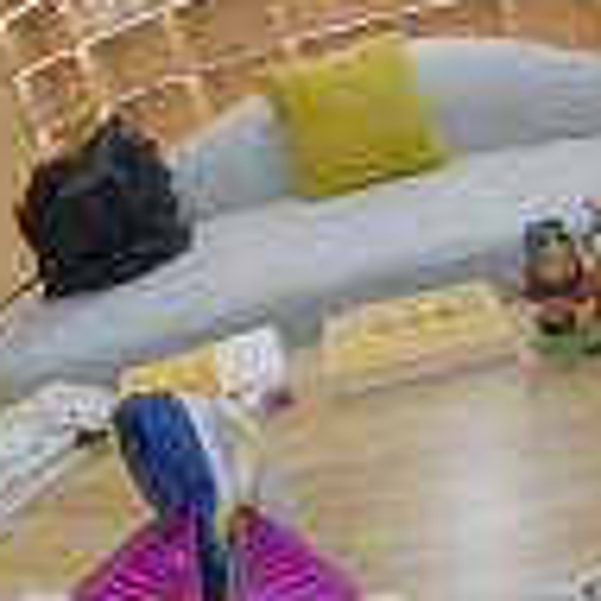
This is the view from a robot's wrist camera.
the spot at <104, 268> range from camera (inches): 46.6
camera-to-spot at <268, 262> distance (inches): 42.9
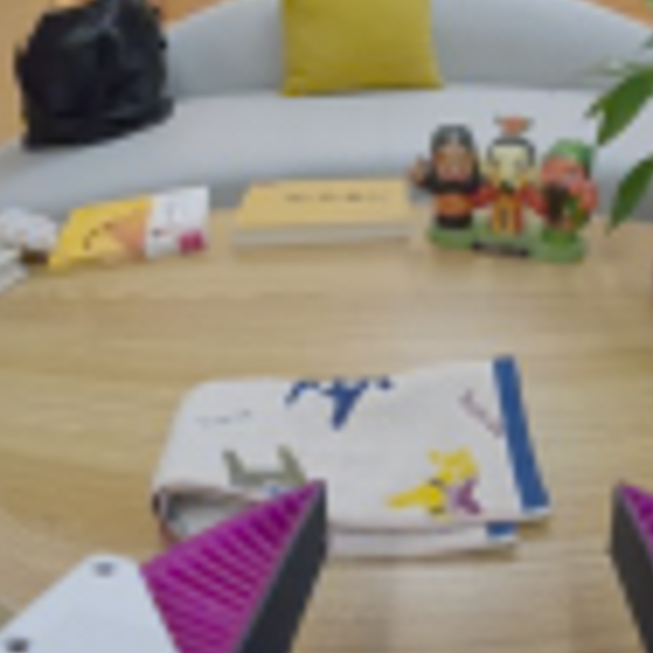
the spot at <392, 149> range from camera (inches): 42.3
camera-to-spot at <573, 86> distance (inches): 56.5
